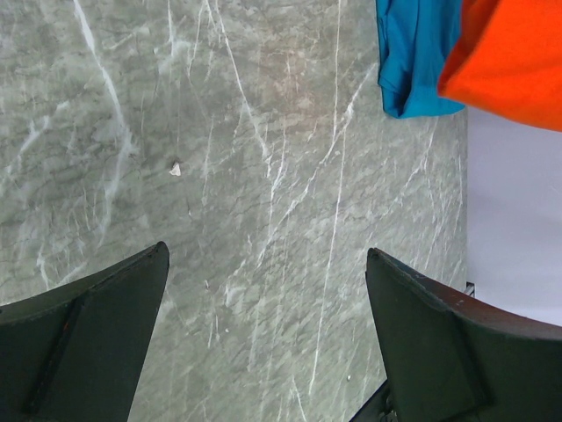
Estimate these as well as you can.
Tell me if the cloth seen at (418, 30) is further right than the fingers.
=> Yes.
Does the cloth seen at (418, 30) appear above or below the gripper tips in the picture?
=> Above.
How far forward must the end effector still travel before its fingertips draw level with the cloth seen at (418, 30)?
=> Approximately 35.1 cm.
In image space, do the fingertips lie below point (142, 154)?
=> Yes.
